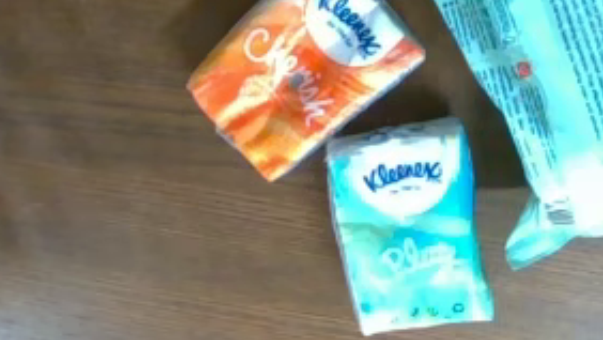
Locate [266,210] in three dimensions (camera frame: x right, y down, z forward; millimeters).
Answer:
(-14, 16, 293)

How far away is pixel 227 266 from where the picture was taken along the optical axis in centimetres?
30.2

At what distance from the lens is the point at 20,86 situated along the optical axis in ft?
0.96

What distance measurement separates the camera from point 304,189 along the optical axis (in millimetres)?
289

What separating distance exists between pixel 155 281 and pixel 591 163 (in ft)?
0.61

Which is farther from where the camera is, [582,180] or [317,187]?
[317,187]

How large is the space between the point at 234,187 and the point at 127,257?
0.06 meters

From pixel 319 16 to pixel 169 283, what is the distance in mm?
136

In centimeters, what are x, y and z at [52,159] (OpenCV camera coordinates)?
(-10.5, -0.5, 30.0)

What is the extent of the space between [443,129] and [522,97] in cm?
3.8

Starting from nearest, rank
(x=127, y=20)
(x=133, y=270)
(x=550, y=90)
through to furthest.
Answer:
(x=550, y=90)
(x=127, y=20)
(x=133, y=270)

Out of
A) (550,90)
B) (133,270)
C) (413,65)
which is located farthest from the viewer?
(133,270)

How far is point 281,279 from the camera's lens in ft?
0.99

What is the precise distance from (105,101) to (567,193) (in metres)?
0.18

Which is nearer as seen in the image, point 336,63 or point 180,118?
point 336,63

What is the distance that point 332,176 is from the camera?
258mm

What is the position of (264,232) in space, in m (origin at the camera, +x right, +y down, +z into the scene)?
(-0.015, 0.025, 0.296)

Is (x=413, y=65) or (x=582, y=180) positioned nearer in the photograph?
(x=582, y=180)

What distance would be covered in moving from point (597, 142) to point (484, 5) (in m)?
0.06

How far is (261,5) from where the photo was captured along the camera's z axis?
0.25m

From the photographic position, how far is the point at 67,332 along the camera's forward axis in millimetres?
321

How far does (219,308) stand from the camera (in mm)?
308

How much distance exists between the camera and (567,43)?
0.680 feet
